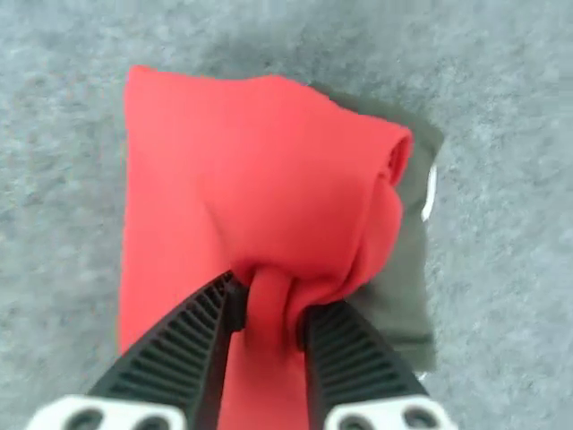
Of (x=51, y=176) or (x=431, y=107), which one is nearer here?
(x=51, y=176)

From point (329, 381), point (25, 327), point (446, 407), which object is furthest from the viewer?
point (446, 407)

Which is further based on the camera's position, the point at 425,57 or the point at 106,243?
the point at 425,57

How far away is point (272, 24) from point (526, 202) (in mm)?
225

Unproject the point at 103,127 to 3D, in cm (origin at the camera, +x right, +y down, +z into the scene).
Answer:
(-11.8, -5.4, 25.0)

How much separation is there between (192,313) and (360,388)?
0.049 metres

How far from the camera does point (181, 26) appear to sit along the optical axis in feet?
0.852

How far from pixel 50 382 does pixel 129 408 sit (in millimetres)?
217

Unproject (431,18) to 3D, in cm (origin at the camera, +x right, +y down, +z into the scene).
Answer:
(9.8, -14.2, 29.2)

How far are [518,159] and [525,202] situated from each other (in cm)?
3.2

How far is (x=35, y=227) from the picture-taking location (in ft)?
0.796

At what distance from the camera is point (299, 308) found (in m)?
0.117

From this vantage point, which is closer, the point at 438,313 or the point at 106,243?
the point at 106,243

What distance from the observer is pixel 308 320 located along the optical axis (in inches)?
4.38

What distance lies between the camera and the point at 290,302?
120mm

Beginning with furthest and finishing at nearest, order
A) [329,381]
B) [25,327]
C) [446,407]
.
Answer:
[446,407] > [25,327] > [329,381]

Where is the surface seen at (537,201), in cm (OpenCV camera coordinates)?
(18.3, -1.1, 30.6)

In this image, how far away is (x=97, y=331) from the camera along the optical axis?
24.8cm

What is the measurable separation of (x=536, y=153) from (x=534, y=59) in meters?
0.071

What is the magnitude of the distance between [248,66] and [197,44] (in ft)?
0.115

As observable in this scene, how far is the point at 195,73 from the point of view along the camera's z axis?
26.2 centimetres

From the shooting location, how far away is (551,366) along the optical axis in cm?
30.7

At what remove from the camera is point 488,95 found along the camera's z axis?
300mm
